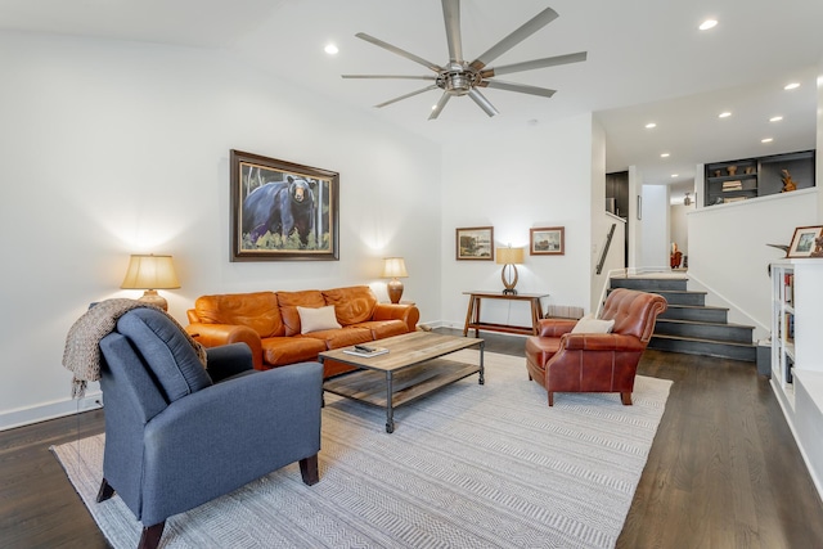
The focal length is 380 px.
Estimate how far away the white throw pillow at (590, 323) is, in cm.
331.4
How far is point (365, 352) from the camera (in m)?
3.162
